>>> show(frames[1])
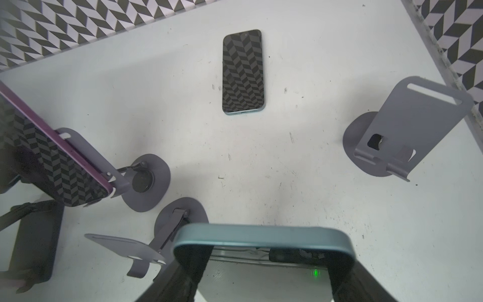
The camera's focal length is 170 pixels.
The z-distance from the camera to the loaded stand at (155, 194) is 26.2 cm.
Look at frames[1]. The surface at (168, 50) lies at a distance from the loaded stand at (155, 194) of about 26.7 cm.
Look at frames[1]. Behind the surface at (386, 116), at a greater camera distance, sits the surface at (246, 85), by 11.3 cm.
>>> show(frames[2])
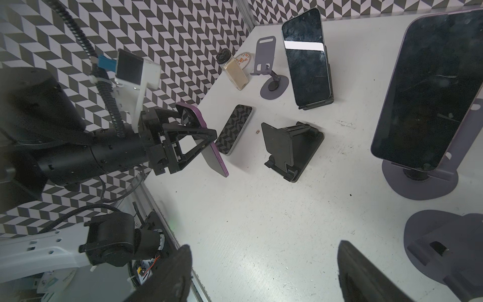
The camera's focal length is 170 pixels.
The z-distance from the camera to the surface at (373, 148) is 23.2 cm.
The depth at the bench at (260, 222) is 33.6 cm.
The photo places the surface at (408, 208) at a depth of 24.5 cm.
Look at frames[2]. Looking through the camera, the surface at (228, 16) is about 61.9 cm away.
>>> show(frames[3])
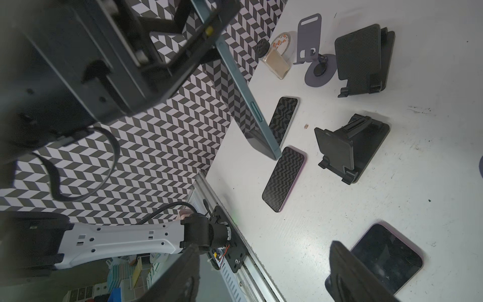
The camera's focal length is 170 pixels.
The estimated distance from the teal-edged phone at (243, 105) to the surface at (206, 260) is 55.0 cm.
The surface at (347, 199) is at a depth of 31.6 cm.
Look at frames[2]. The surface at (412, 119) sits 19.4 cm from the camera.
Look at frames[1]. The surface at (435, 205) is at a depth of 20.7 cm.
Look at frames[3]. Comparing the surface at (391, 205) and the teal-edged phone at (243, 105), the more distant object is the surface at (391, 205).
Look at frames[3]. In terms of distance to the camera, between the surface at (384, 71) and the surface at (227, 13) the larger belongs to the surface at (384, 71).
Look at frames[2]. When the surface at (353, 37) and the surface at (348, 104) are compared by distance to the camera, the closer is the surface at (348, 104).
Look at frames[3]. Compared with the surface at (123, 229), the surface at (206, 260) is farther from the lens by 21.3 cm.
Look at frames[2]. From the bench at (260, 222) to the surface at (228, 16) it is 67.7 cm.
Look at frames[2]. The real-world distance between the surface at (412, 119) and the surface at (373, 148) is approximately 5.2 cm.
